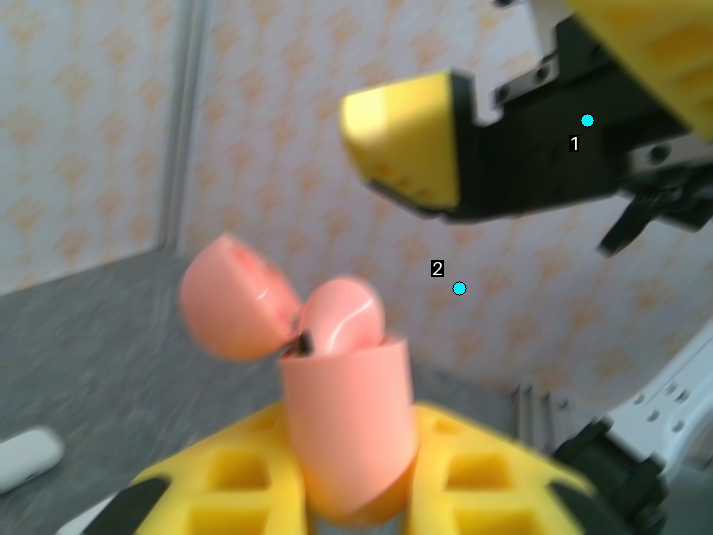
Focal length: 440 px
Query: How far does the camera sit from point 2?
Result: 73.0 centimetres
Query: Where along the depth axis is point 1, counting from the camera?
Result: 15.9 centimetres
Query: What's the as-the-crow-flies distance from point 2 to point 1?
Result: 58.4 centimetres
